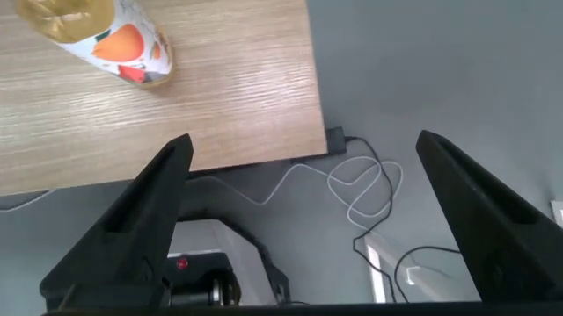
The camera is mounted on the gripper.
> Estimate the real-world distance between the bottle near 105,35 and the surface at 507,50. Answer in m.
1.427 m
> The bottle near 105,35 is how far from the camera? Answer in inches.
8.7 in
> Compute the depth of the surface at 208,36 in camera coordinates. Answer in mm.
347 mm
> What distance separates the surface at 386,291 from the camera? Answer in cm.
106.3 cm
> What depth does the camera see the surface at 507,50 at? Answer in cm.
114.0 cm
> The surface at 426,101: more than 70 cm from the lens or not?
yep
